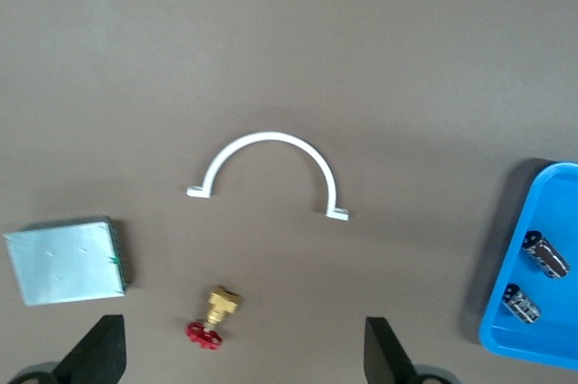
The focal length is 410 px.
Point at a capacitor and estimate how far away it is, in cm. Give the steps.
Location: (521, 303)
Edge pixels: (505, 289), (535, 321)
Apparent size = sqrt((535 - 505)**2 + (321 - 289)**2) = 44 px
Real size ~ 5.4 cm
Depth = focal length * real size / apparent size = 410 * 5.4 / 44 = 50.3 cm
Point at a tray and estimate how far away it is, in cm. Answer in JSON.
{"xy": [576, 203], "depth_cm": 51.4}
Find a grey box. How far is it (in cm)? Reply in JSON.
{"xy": [65, 259], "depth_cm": 50.4}
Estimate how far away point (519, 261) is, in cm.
53.3
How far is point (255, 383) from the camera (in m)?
0.579
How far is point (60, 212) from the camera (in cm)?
52.6
